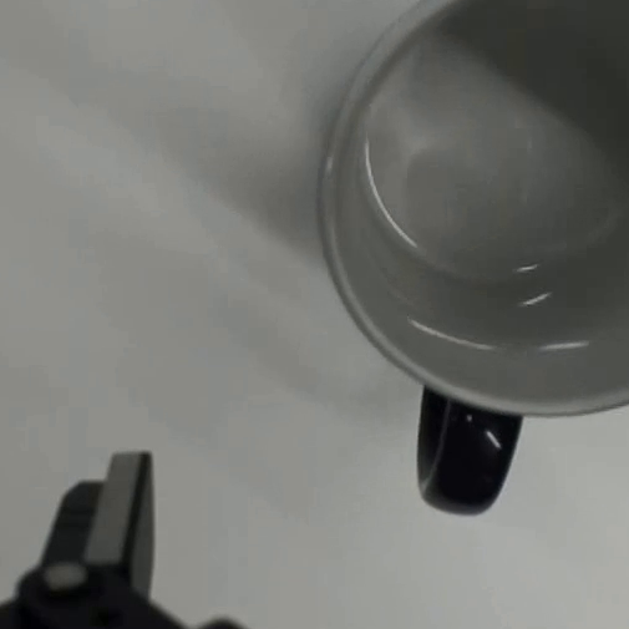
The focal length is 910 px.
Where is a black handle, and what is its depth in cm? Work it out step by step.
Pixel: (468, 435)
Edge pixels: (419, 445), (507, 471)
Size in the image = √((507 - 419)² + (471 - 445)²) = 92 px
True size ≈ 2.2 cm
Depth = focal length × true size / size in the image = 910 × 2.2 / 92 = 21.8 cm
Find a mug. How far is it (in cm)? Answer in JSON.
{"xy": [573, 157], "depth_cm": 25.1}
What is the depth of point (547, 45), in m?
0.241
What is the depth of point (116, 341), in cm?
29.5
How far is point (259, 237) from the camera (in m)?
0.276
